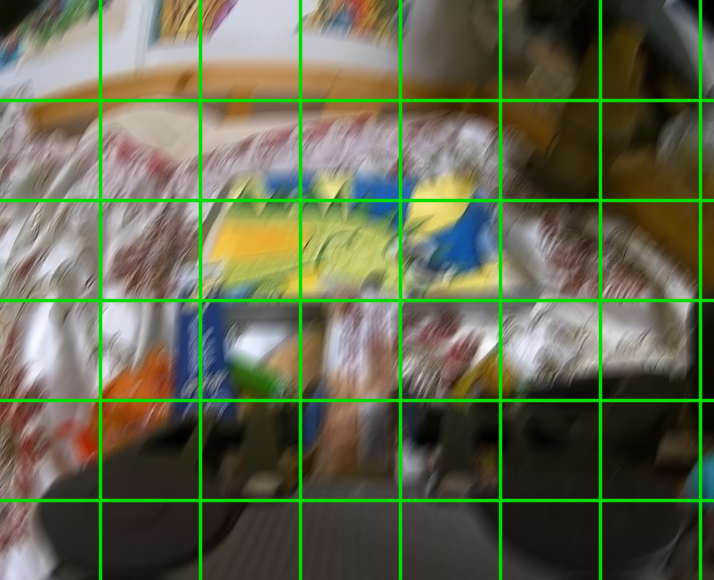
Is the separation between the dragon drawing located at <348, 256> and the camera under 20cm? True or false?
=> False
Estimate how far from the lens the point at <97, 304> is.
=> 25.8cm
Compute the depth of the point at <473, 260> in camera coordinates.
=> 38.1cm
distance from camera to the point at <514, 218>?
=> 44.7cm
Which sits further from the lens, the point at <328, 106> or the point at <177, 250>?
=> The point at <328, 106>
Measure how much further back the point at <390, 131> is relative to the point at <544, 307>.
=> 16.8cm
